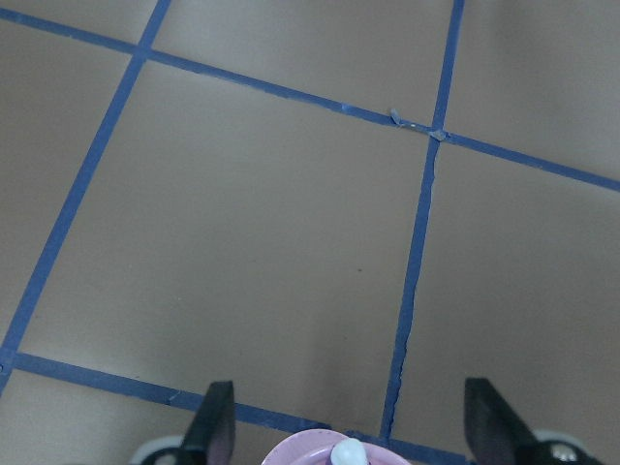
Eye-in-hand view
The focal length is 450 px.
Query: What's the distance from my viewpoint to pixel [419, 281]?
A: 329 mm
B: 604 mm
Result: A
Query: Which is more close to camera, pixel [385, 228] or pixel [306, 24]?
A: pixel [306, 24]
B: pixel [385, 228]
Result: B
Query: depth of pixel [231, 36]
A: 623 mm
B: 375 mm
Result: B
